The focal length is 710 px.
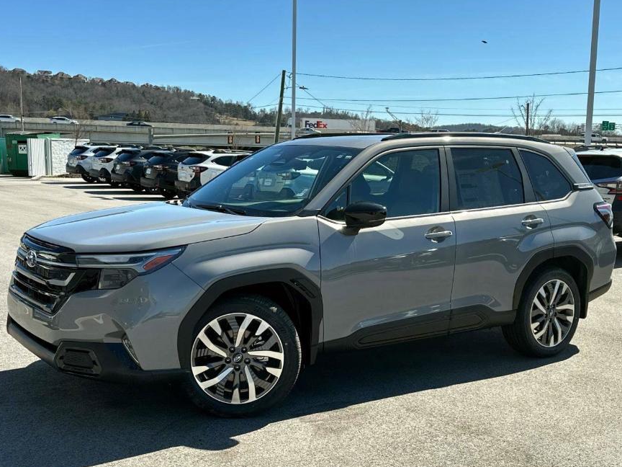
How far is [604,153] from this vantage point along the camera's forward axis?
11.7 meters

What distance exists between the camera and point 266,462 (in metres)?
3.88

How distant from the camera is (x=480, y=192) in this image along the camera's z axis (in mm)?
5538

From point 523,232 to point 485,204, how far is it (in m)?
0.40

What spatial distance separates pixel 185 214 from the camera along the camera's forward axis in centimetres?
484

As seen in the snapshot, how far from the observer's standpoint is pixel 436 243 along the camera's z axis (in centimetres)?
510

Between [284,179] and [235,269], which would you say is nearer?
[235,269]

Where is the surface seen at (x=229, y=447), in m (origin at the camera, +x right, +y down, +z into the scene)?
(-0.47, 1.24, 4.08)

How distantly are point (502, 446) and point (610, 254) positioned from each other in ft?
9.32

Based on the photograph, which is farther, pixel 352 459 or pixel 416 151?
pixel 416 151

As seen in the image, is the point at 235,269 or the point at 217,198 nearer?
the point at 235,269

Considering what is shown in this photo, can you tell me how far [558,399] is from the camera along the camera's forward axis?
4960 mm

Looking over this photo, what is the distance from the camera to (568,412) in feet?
15.4

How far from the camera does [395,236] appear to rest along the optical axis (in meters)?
4.92

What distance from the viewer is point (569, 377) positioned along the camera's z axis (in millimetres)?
5470

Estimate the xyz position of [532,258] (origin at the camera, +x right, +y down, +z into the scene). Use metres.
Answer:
(1.77, 0.20, 5.65)

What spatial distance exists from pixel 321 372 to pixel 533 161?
2.53 metres

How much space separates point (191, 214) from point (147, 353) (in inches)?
43.8

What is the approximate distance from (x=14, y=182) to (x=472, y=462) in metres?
30.7

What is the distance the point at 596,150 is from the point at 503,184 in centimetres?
715

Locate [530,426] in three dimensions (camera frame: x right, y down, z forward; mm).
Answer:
(1388, 1220, 4450)
